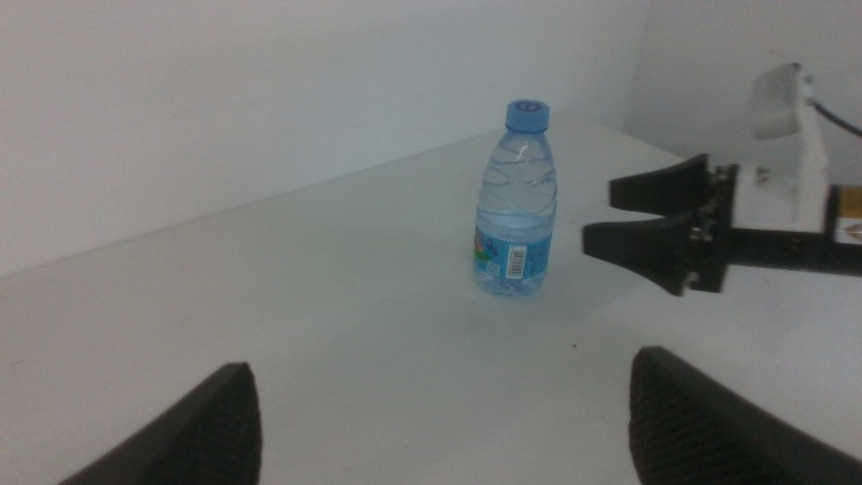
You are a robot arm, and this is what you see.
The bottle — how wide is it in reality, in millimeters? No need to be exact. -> 60 mm
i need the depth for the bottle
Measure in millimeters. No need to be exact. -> 480 mm
